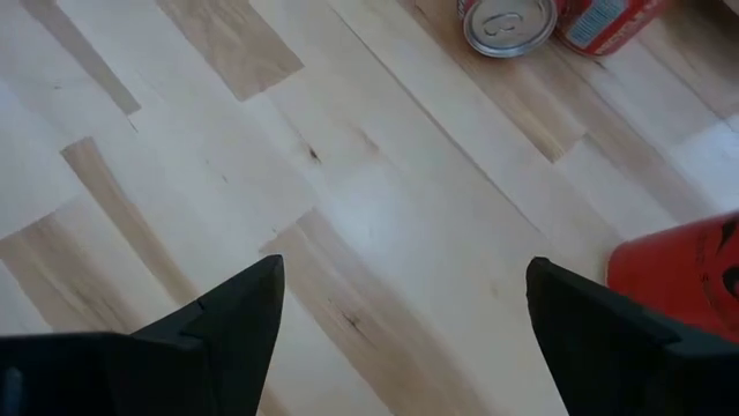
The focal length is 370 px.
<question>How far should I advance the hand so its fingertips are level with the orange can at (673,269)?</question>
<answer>2.6 inches in the pointing direction.</answer>
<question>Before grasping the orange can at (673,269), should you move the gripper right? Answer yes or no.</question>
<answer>Yes.</answer>
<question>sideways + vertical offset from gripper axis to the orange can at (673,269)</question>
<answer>Shift 5.4 inches to the right and 1.4 inches down.</answer>
